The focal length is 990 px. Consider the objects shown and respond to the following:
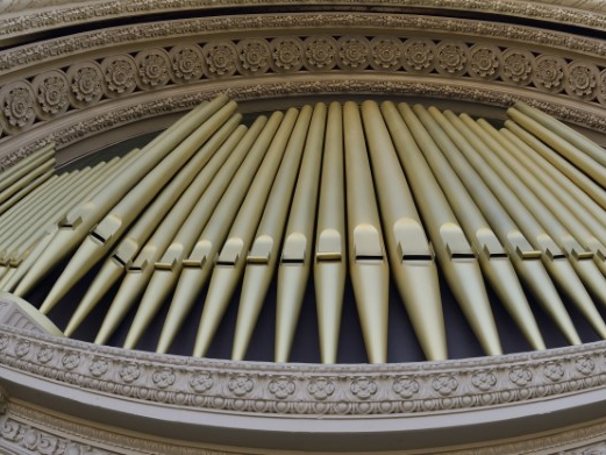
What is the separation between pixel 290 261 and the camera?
181 inches

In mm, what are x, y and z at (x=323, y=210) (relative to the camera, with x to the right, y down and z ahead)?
(110, -91, 5169)

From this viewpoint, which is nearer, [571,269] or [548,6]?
[571,269]

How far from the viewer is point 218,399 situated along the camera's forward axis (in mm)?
3777

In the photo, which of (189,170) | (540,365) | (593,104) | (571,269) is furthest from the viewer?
(593,104)

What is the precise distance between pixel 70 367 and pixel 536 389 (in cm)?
183

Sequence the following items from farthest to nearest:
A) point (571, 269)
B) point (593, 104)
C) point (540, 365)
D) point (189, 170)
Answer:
point (593, 104) → point (189, 170) → point (571, 269) → point (540, 365)

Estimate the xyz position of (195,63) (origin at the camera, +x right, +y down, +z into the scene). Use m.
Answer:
(-0.77, -1.18, 7.18)

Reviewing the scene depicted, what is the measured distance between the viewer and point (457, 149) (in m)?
6.18

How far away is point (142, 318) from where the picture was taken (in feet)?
14.3

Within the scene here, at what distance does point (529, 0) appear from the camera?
7.06 meters

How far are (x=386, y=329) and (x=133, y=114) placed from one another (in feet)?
10.7

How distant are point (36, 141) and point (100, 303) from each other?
193 centimetres

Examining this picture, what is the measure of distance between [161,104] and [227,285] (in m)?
2.80

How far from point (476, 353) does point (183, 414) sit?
1305 mm

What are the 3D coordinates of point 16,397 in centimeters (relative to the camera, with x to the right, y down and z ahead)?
(-115, 68, 404)

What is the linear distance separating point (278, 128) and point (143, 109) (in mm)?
957

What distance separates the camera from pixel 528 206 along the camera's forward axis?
5258mm

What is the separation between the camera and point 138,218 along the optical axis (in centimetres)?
528

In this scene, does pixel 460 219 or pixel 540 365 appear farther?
pixel 460 219

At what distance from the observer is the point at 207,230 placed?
4983 mm

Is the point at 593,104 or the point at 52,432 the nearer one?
the point at 52,432

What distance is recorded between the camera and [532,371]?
152 inches
